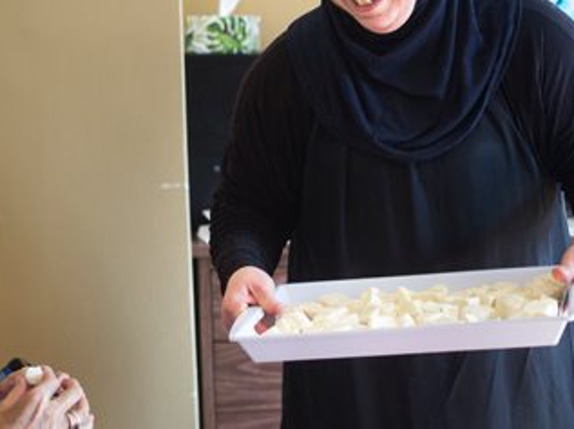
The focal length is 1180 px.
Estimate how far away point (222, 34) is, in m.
2.93
